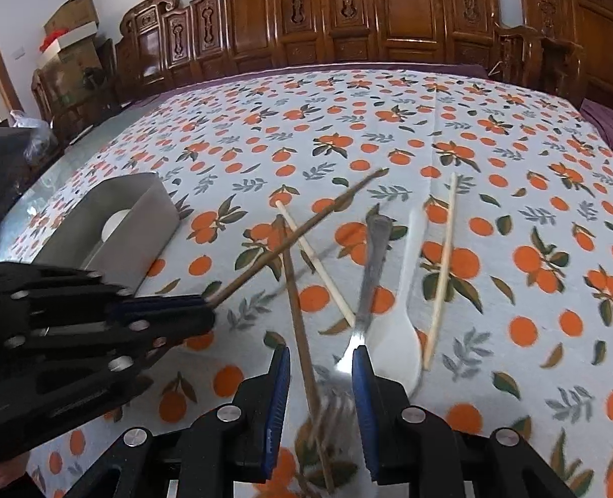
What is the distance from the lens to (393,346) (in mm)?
164

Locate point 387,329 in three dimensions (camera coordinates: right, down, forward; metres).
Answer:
(0.047, 0.046, 0.173)

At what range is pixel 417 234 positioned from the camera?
0.222m

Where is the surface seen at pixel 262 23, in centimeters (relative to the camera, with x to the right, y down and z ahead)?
(-20.9, -103.0, 113.4)

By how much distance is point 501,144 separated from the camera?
0.301m

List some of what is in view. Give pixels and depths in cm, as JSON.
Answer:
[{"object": "orange-print tablecloth", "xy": [550, 221], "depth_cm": 20.7}, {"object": "fork", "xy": [373, 267], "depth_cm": 20.7}]

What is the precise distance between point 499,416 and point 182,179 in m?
0.385

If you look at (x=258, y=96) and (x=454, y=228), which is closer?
(x=454, y=228)

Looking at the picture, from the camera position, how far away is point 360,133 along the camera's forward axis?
35.2cm

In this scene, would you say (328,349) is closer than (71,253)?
Yes

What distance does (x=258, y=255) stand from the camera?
0.772ft

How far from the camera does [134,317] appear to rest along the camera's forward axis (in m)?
0.131

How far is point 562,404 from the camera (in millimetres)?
113

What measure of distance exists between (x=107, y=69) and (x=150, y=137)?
173.7 centimetres

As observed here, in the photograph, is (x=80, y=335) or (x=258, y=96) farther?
(x=258, y=96)

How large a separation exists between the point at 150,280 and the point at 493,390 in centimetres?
26.4

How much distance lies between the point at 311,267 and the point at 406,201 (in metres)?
0.102

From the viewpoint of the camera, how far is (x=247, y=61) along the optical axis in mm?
1260
